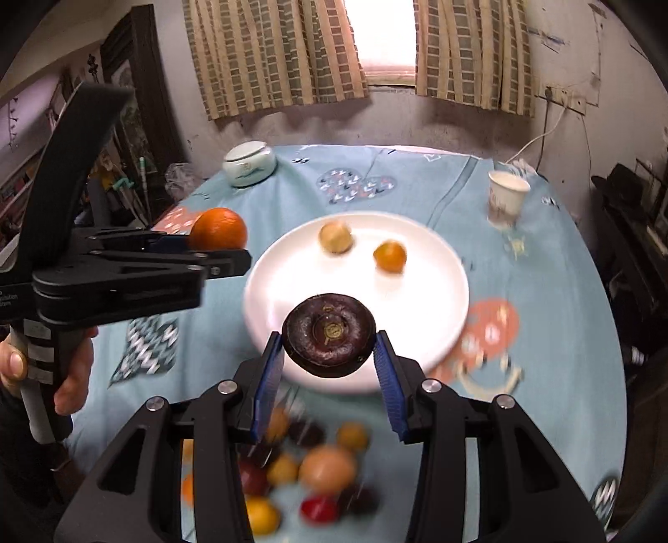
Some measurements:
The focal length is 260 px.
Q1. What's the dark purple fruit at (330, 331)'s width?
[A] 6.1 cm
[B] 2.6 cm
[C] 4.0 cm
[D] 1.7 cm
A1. [C] 4.0 cm

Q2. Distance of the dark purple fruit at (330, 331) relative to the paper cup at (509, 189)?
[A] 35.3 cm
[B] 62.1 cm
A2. [A] 35.3 cm

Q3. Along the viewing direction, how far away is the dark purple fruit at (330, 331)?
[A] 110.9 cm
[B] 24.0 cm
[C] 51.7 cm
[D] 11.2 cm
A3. [D] 11.2 cm

